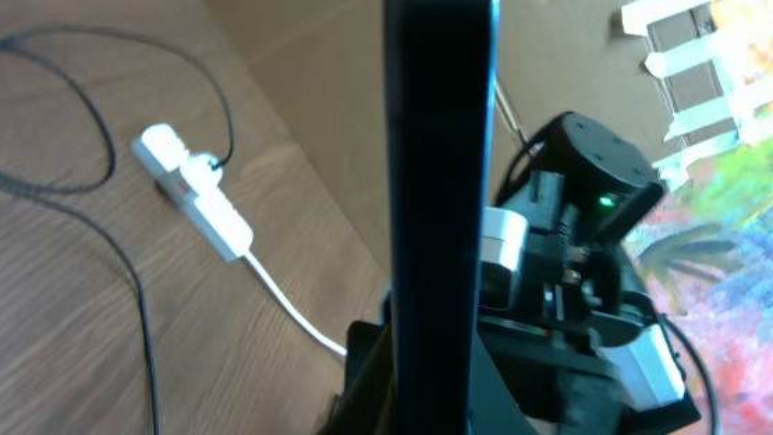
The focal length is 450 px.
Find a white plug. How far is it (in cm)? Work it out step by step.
Location: (184, 172)
Endpoints: (149, 127), (250, 244)
Size in pixels = √((250 - 149)² + (244 - 127)²) = 155 px
Physical size ≈ 20.6 cm
Depth = focal length × physical size / size in pixels = 450 × 20.6 / 155 = 59.8 cm
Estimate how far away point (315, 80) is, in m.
0.936
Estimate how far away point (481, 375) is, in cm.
7.0
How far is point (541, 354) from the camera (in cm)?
19.2
